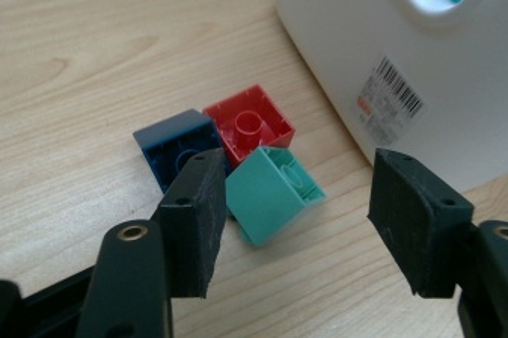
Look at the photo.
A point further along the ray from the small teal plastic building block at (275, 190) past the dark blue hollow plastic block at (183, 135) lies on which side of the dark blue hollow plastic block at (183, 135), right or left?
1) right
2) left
2)
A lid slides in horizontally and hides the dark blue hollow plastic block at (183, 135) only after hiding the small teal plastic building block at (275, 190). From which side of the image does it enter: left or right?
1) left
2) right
2)
